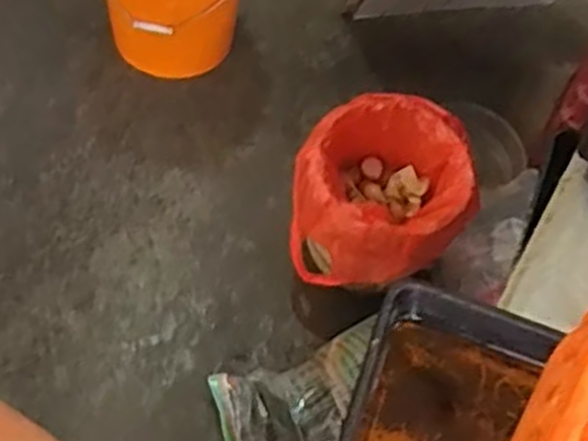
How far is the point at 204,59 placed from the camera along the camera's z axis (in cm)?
164.7

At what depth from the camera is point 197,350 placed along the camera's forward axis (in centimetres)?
139.4

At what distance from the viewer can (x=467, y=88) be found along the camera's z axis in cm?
167.2

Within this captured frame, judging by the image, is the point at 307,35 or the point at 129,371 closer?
the point at 129,371

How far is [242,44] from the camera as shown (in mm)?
1745

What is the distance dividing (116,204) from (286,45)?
0.55 meters

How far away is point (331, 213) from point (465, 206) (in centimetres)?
21.8

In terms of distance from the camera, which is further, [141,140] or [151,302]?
[141,140]

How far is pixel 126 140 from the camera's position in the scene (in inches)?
62.07

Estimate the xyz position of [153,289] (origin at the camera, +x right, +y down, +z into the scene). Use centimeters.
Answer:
(-25.4, 12.0, 144.3)

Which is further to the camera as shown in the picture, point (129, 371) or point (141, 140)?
point (141, 140)

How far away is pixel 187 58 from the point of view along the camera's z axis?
1.62 m

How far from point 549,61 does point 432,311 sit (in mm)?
1241

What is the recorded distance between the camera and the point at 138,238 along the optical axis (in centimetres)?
148.7

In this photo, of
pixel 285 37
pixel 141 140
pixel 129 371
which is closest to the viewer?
pixel 129 371

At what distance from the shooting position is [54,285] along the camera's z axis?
4.675 ft

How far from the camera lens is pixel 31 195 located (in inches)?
58.83

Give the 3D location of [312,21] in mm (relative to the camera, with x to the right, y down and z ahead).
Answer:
(45, -478, 1851)

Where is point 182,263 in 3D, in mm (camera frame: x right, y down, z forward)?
(-206, 77, 1475)

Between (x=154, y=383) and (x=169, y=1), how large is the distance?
68.5 centimetres

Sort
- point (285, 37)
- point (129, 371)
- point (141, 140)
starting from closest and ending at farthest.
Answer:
point (129, 371), point (141, 140), point (285, 37)

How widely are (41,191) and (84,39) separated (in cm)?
44.5

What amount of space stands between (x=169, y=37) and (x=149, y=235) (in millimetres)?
394
